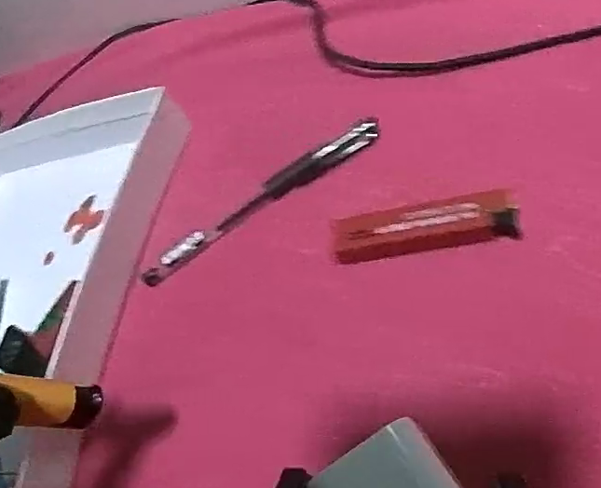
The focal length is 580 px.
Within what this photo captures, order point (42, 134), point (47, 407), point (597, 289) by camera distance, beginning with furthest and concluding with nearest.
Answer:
point (42, 134) > point (597, 289) > point (47, 407)

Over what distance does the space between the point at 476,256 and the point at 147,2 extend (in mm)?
378

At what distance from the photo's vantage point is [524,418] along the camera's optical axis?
0.18m

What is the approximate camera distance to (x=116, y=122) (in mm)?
379

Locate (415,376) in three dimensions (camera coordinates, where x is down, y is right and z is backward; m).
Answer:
(0.051, 0.044, -0.213)

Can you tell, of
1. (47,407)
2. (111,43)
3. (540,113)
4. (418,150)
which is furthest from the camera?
(111,43)

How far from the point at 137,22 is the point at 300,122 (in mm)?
262

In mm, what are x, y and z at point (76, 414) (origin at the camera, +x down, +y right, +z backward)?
(56, -80, -184)

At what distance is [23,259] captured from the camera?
0.39 m

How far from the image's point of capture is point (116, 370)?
0.962ft

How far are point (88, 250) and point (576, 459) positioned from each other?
30.4 centimetres

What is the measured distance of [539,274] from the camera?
21.0cm

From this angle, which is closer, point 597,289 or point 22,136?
point 597,289

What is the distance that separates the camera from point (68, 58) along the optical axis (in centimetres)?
54.2

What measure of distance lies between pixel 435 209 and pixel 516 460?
4.16 inches

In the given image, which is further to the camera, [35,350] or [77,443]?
[35,350]

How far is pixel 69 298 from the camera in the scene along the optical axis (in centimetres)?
30.0

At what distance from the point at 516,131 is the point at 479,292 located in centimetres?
8.4

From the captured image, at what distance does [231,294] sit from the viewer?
0.28 metres

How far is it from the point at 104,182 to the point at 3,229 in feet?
0.40

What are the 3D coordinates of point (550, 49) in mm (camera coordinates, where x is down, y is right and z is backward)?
(-105, 123, -266)

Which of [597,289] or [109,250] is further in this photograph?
[109,250]

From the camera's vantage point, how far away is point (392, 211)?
0.24m
